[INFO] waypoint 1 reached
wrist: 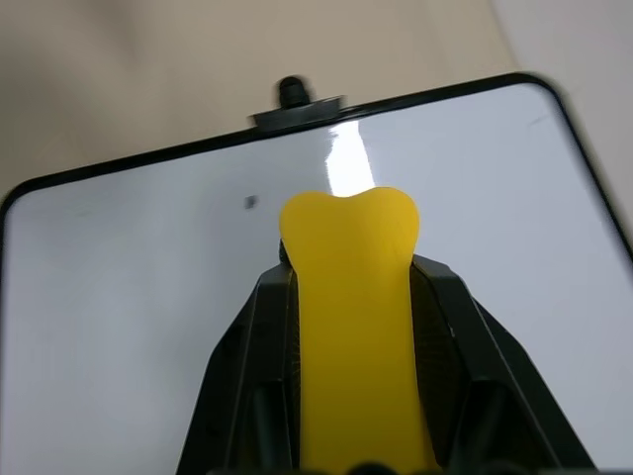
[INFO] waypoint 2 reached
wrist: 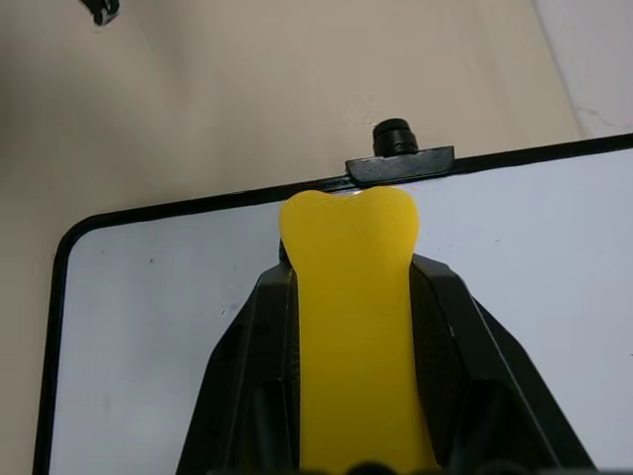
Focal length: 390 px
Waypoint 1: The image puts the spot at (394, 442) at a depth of 7.5 cm.
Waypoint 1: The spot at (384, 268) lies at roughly 8.9 cm from the camera.
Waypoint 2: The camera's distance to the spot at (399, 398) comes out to 7.9 cm.
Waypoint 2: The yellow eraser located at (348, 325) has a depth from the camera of 8.6 cm.
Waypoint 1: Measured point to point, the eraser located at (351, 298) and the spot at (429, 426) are 2.9 cm apart.
